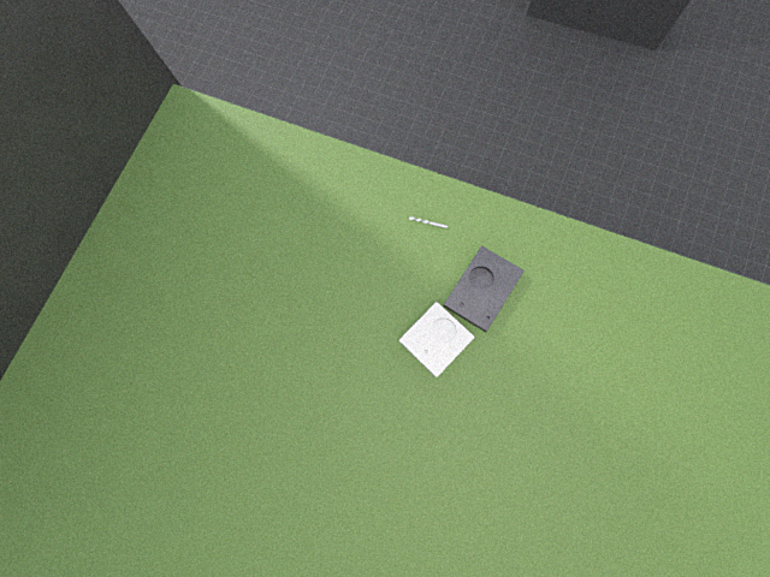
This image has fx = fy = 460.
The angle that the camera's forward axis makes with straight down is 14 deg.
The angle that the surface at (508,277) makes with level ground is 0 deg.
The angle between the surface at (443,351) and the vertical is 90 deg.
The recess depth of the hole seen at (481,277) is 0.4 inches.
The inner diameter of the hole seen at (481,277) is 1.4 inches.
